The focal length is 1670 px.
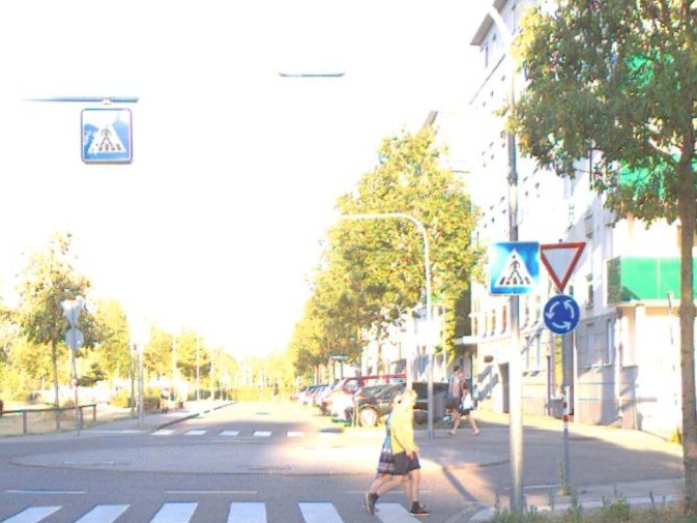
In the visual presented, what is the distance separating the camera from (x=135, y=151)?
26575 millimetres

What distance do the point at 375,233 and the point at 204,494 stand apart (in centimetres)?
2668

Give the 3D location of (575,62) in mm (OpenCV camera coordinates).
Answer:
(2675, -2220, 19988)

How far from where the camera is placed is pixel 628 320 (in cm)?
4999

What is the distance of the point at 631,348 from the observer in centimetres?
4993

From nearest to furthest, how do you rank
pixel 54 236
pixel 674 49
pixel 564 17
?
1. pixel 674 49
2. pixel 564 17
3. pixel 54 236

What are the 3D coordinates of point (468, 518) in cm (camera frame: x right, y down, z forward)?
(158, 321, 2179)

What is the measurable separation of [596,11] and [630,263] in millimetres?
27979

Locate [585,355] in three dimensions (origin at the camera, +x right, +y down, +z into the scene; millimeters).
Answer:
(7912, 3004, 56000)

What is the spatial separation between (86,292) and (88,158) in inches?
1248

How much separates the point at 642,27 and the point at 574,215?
37.5 meters

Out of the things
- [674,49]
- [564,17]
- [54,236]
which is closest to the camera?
[674,49]

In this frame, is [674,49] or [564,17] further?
[564,17]

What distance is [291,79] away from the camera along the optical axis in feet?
64.6

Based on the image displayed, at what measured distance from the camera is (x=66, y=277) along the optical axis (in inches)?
2259

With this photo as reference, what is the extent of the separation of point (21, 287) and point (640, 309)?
21.6 meters

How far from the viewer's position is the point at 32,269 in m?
57.1

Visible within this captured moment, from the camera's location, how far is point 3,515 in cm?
2355

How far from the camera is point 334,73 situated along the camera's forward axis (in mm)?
19476

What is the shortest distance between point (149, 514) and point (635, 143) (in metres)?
8.77

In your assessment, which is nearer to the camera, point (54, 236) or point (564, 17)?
point (564, 17)

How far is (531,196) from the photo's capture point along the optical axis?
67230 millimetres
